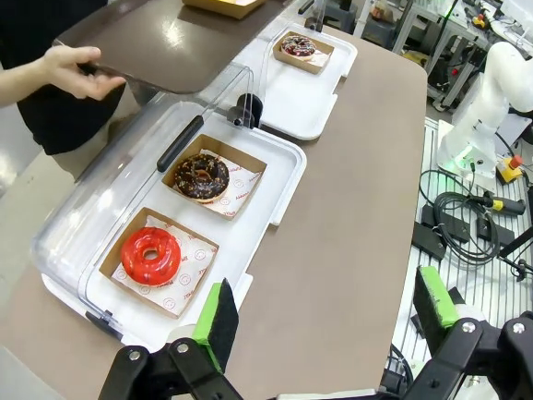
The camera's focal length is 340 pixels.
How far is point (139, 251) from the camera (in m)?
0.451
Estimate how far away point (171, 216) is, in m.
0.526
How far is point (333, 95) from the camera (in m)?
0.775
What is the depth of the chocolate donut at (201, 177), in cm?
59.7
